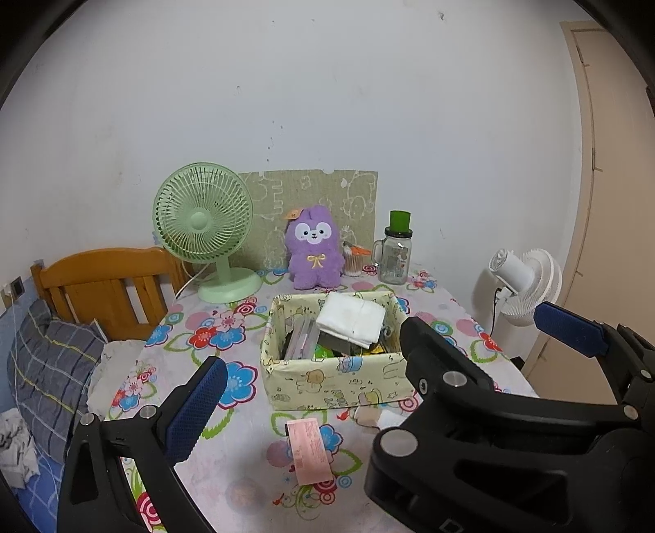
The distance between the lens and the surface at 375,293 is 40.7 cm.
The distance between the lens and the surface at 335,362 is 26.7 cm.
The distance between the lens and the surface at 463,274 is 83.6 cm.
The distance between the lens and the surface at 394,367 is 28.0 cm.
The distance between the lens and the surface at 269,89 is 50.2 cm.
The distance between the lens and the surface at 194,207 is 41.4 cm.
